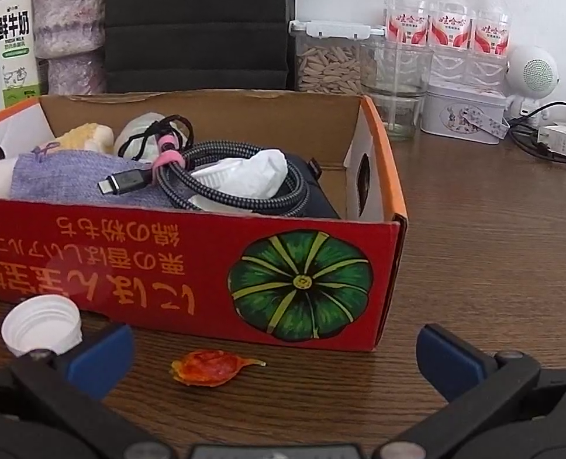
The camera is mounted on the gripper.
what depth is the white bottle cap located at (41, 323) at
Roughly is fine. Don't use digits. seven inches
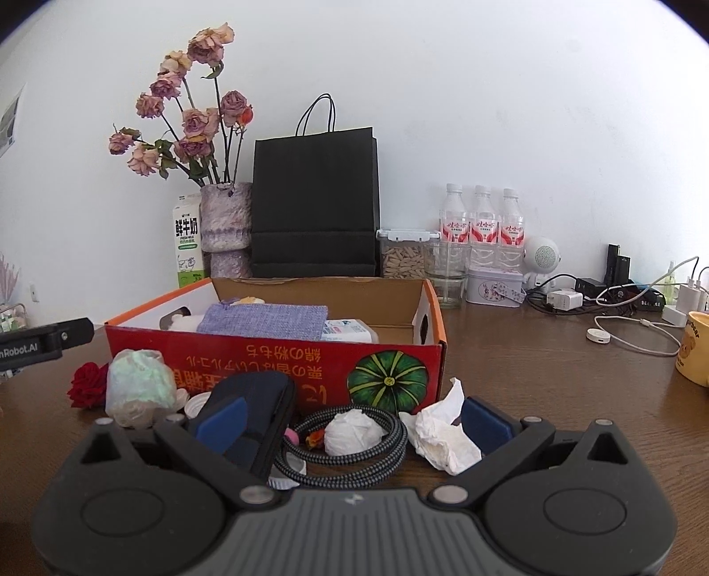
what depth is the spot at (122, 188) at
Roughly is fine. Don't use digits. thirty-one inches
